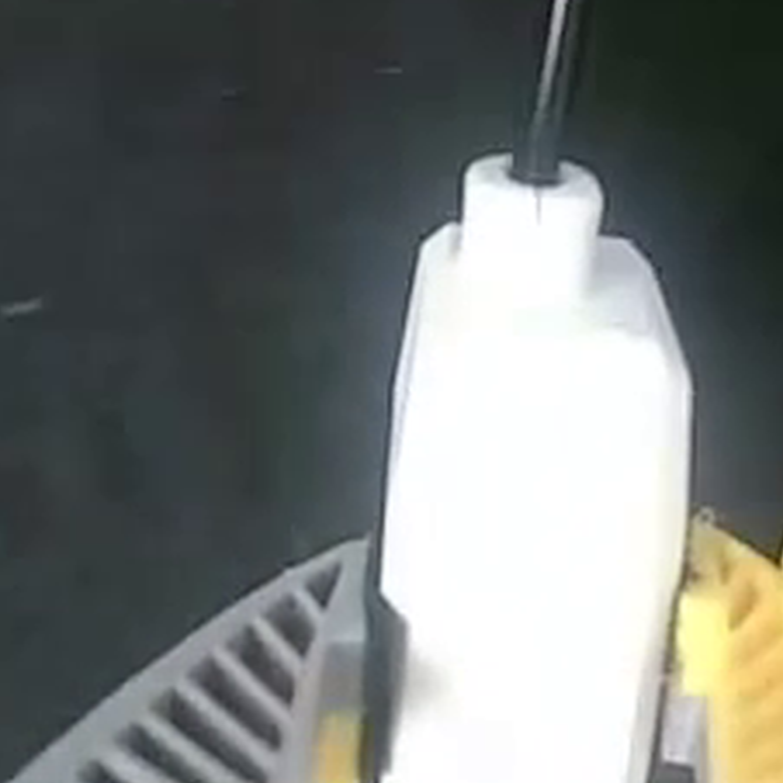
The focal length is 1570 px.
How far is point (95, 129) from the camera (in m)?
0.161
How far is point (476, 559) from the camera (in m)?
0.120
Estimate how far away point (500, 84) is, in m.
0.161
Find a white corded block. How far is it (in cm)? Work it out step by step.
Location: (542, 393)
Edge pixels: (386, 535), (679, 561)
Span in the image = sqrt((679 - 386)^2 + (561 - 535)^2) = 294 px
Actual span: about 2.3 cm
Depth = focal length * actual span / span in the image = 1570 * 2.3 / 294 = 12.3 cm
